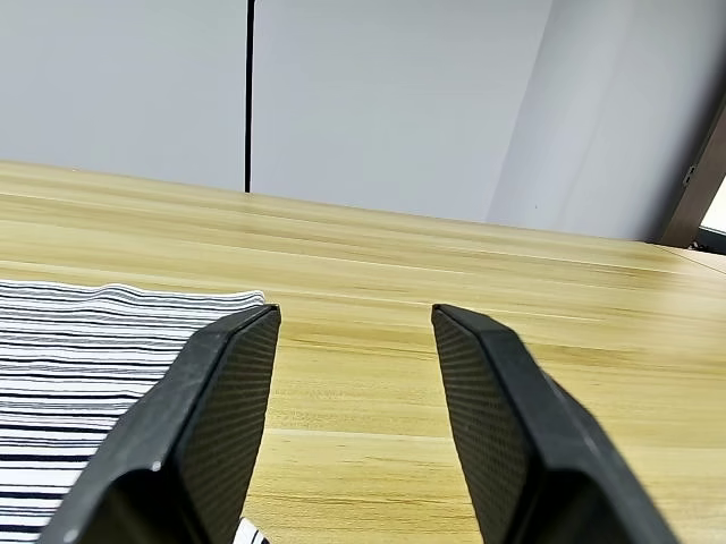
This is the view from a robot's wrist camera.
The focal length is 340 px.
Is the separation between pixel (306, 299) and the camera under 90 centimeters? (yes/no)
yes
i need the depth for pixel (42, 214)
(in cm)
49.6 centimeters
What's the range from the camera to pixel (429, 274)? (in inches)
19.9 inches
